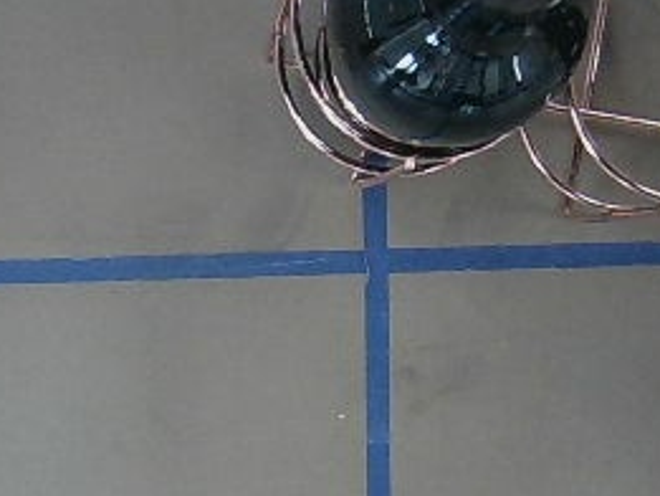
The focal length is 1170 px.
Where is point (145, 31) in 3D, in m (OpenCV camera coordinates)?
(-0.074, -0.086, 0.473)

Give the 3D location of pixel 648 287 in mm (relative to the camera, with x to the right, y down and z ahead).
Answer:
(131, 17, 493)

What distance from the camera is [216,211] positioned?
0.475 metres

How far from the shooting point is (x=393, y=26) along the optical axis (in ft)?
1.026

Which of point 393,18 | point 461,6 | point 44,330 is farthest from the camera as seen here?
point 44,330

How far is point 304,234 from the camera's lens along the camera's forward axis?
479mm

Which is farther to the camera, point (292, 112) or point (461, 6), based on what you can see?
point (292, 112)

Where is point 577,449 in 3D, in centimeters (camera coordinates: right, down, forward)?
(10.4, 8.4, 48.9)

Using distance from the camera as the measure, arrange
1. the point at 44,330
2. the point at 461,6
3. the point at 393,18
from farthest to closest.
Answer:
1. the point at 44,330
2. the point at 393,18
3. the point at 461,6

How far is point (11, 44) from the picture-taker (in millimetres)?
468

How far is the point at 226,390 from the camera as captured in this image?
0.475m

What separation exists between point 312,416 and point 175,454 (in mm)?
58

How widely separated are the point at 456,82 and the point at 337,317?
0.601 feet

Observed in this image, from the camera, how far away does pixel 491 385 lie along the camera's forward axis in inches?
19.12

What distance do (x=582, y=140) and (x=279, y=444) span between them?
171mm

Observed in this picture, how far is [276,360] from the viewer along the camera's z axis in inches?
18.78

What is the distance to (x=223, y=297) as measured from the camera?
47.5 centimetres

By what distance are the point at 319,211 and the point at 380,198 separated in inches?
0.99

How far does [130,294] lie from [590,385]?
194 millimetres

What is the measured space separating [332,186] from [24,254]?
12.8 cm

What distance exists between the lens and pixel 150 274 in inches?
18.59

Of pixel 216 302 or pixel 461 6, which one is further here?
pixel 216 302
